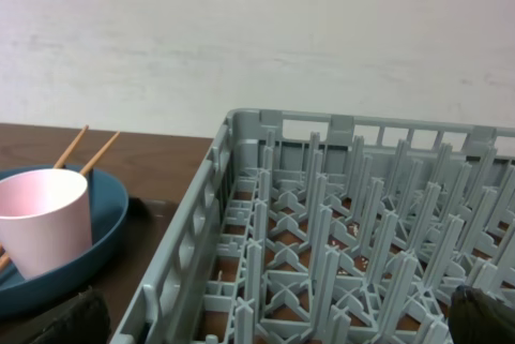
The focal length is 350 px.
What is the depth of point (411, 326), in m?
0.285
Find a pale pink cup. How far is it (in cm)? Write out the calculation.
Position in the image: (32, 205)
Opposite edges: (22, 173), (66, 262)
Size in the image = sqrt((66 - 22)^2 + (262 - 173)^2) = 99 px
Real size: about 8.8 cm
Distance from the camera = focal length * real size / size in the image = 350 * 8.8 / 99 = 31.1 cm
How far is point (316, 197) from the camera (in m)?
0.335
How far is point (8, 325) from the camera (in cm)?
27.0
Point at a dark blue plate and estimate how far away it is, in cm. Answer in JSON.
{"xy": [13, 295], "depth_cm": 24.9}
